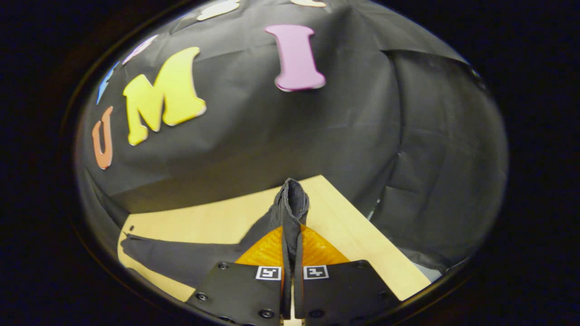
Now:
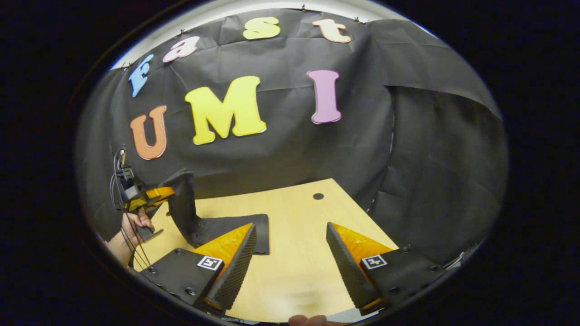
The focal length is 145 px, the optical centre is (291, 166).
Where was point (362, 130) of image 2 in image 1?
[357, 101]
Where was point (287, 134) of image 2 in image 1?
[238, 111]
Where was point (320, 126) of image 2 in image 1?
[292, 96]
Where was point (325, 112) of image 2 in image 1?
[297, 74]
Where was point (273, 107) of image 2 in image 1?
[216, 78]
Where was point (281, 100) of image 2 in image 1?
[227, 66]
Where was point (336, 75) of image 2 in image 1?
[309, 30]
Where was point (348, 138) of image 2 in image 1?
[339, 113]
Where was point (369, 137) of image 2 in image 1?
[369, 111]
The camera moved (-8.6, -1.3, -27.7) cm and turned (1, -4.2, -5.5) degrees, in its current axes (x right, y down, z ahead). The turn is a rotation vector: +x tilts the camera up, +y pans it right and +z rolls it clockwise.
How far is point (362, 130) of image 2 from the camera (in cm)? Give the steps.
Same point in image 1: (357, 101)
Lens distortion: too large to triangulate
Estimated depth ≈ 70.8 cm
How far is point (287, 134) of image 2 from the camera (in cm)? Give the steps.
Same point in image 1: (238, 111)
Lens distortion: too large to triangulate
Estimated depth ≈ 65.5 cm
